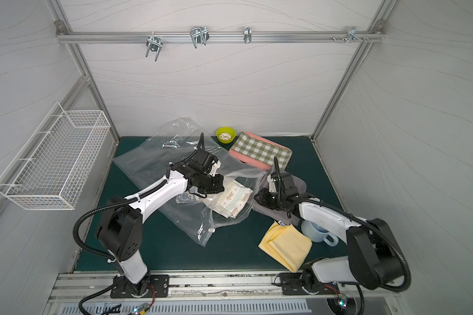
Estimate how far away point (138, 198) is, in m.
0.489
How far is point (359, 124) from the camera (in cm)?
91.6
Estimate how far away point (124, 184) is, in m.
1.044
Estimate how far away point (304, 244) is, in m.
0.839
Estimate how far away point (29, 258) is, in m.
0.658
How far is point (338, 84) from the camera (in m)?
1.011
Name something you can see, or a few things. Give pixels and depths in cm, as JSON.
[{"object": "yellow folded towel", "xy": [287, 244], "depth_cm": 84.0}, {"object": "small metal bracket", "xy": [247, 35], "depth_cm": 79.8}, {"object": "white wire basket", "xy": [52, 171], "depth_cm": 69.7}, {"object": "metal u-bolt hook", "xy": [198, 35], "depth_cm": 78.6}, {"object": "metal u-bolt clamp", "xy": [153, 43], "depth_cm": 80.2}, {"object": "metal hook bracket", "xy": [350, 33], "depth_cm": 78.0}]
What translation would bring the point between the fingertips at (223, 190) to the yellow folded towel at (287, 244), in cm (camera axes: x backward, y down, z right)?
0.9, 21.7, 25.7
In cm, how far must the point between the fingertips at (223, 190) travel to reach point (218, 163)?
11.4
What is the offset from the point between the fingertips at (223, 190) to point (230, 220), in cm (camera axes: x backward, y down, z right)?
-5.5, 13.9, 3.4
